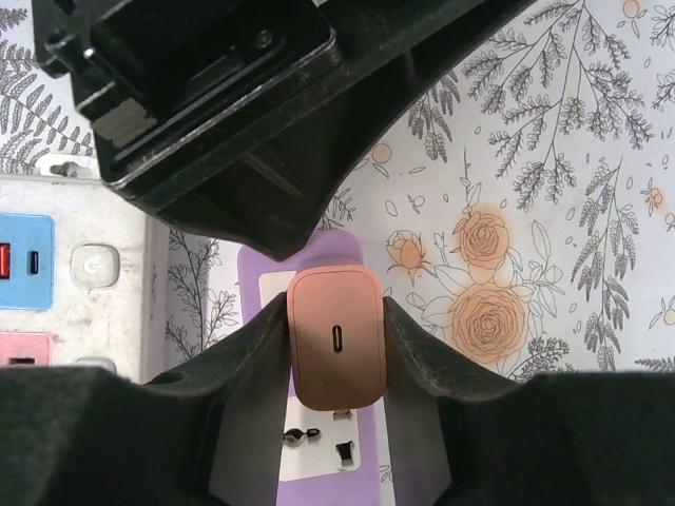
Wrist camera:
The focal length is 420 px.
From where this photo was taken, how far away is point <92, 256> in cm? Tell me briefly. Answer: It's 14.8 cm away.
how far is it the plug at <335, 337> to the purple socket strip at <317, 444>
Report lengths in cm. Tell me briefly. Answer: 7.0 cm or so.
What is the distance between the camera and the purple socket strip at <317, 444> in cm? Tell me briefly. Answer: Depth: 16.5 cm.
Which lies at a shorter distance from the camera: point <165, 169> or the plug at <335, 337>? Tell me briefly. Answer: Point <165, 169> sits closer.
